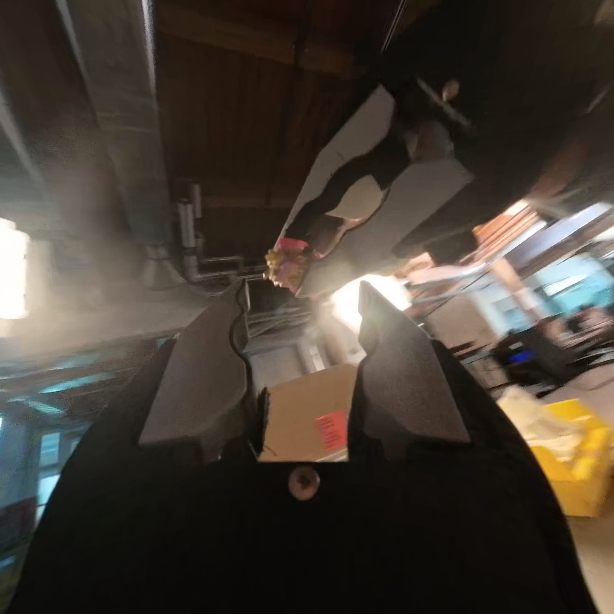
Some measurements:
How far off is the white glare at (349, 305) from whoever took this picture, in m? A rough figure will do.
1.06
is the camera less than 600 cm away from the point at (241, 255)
yes
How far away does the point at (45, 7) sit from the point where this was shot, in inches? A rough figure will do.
57
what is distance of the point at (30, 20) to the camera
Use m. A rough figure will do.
1.47
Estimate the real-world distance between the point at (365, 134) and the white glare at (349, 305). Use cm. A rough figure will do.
94
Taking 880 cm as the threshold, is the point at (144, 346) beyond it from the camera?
no
